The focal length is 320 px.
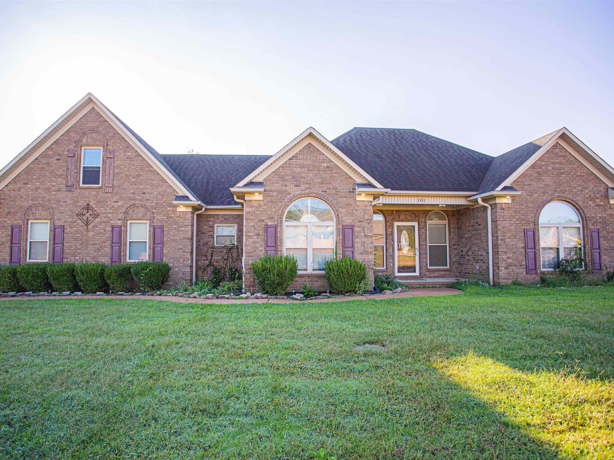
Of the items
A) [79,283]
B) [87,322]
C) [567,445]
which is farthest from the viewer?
[79,283]

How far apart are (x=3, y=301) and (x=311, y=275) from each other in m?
9.51

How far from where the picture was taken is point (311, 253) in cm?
1135

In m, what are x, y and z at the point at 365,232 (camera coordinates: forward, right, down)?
(11.36, 2.08, 0.08)

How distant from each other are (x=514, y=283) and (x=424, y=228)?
3934 mm

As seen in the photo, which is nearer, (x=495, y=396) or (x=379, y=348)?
(x=495, y=396)

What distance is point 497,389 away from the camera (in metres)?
3.62

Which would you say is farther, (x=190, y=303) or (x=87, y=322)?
(x=190, y=303)

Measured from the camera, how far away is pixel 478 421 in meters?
3.02

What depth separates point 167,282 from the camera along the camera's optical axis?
12017mm

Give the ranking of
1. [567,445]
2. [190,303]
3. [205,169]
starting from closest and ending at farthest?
[567,445] < [190,303] < [205,169]

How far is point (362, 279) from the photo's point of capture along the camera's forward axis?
10939mm

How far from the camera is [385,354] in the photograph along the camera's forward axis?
4.69 metres

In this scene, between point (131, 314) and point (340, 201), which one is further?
point (340, 201)

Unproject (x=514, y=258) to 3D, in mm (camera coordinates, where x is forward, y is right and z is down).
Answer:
(12195, 7726, 1068)

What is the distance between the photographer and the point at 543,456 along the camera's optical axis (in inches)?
101

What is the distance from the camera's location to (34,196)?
12.0 meters

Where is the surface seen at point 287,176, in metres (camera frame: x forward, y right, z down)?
(11.18, -0.70, -1.89)

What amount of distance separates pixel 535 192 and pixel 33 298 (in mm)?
18068

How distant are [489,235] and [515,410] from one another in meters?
10.7

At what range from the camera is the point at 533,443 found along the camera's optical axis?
2.73 m

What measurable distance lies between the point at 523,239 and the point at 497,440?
11643 millimetres

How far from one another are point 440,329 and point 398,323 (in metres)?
0.80
